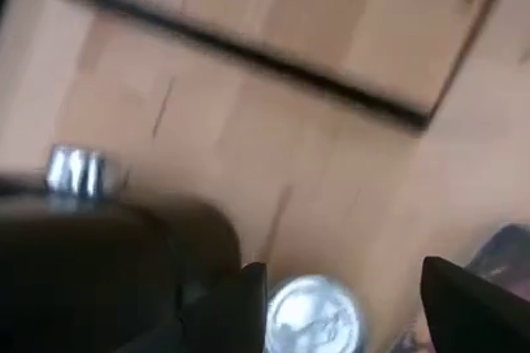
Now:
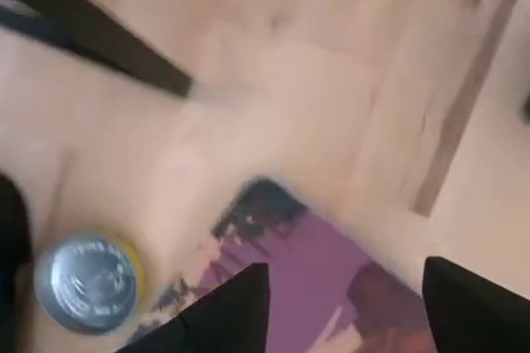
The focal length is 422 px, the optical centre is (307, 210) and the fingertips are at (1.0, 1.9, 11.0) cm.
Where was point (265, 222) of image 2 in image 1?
[514, 275]
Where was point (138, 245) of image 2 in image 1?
[359, 292]
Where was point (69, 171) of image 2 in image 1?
[285, 208]
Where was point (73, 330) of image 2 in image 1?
out of view
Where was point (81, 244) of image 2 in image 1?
[300, 288]
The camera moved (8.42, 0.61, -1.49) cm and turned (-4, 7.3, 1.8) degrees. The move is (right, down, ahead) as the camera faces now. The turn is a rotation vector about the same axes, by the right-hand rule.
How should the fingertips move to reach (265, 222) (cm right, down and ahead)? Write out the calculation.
Match in image 1: (514, 275)
Lens distortion: small
With the camera's turn undone = (514, 275) rotated by (4, -7.3, -1.8) degrees = (451, 237)
Parallax in x = 451 - 265 = 186 px
Pixels from centre = 451 - 307 = 144 px
Depth = (focal length * move right - pixels from centre * move ahead) / parallax = (422 * 8.42 - 144 * (-1.49)) / 186 = (3553.24 - (-214.56)) / 186 = 3767.8 / 186 = 20.3 cm
Right of the camera = (x - centre x) * depth / focal length = (265 - 307) * 20.3 / 422 = -2.0 cm
Down from the camera = (y - centre y) * depth / focal length = (222 - 210) * 20.3 / 422 = 0.6 cm
From the fingertips = (right, down, depth) - fingertips = (-2.0, 0.6, 20.3) - (1.0, 1.9, 11.0) = (-3.0, -1.3, 9.3) cm
Would the fingertips close on that exact spot? no
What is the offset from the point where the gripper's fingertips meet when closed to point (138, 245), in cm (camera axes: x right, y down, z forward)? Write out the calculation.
Match in image 1: (359, 292)
Lens distortion: small
With the camera's turn undone = (359, 292) rotated by (4, -7.3, -1.8) degrees = (307, 260)
Parallax in x = 307 - 138 = 169 px
Pixels from centre = 307 - 307 = 0 px
Depth = (focal length * move right - pixels from centre * move ahead) / parallax = (422 * 8.42 - 0 * (-1.49)) / 169 = (3553.24 - 0) / 169 = 3553.24 / 169 = 21.0 cm
Right of the camera = (x - centre x) * depth / focal length = (138 - 307) * 21.0 / 422 = -8.4 cm
Down from the camera = (y - centre y) * depth / focal length = (245 - 210) * 21.0 / 422 = 1.7 cm
From the fingertips = (right, down, depth) - fingertips = (-8.4, 1.7, 21.0) - (1.0, 1.9, 11.0) = (-9.4, -0.2, 10.0) cm
Would the fingertips close on that exact spot? no
